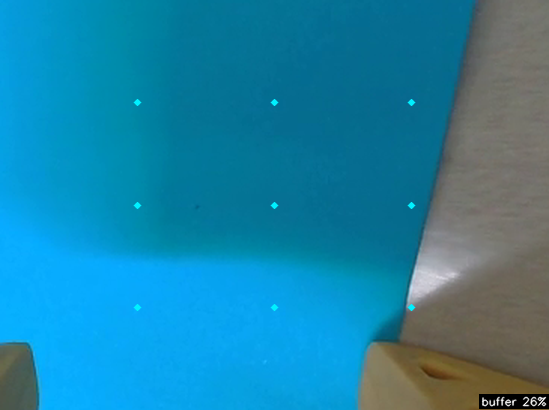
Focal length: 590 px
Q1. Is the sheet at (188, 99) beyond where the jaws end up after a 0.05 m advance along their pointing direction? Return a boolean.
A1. false

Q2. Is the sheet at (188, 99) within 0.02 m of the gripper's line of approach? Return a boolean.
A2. false

